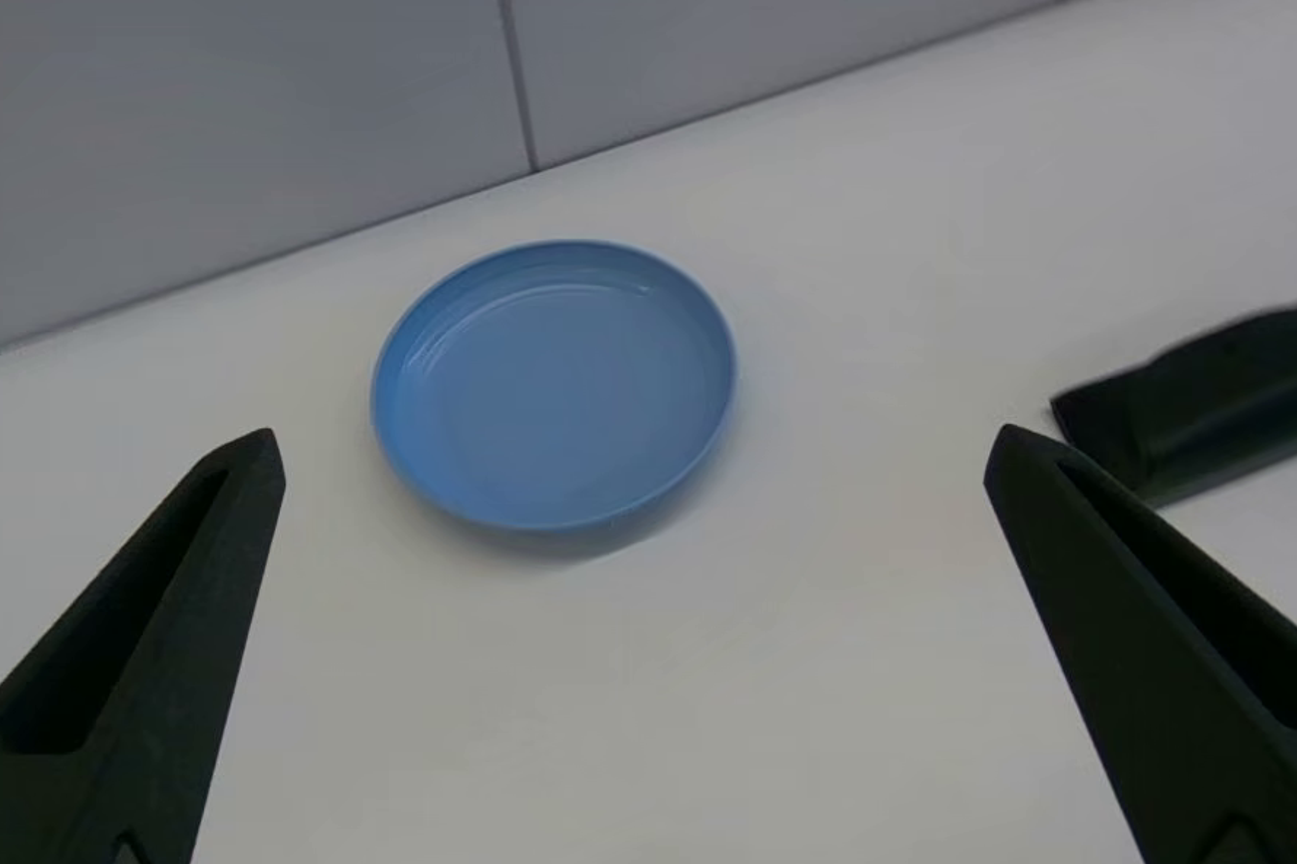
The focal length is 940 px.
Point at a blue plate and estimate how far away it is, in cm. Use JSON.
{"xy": [558, 357], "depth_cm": 54.7}
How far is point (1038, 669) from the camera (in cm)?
42.5
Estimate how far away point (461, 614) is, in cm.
47.0
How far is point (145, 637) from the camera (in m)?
0.08
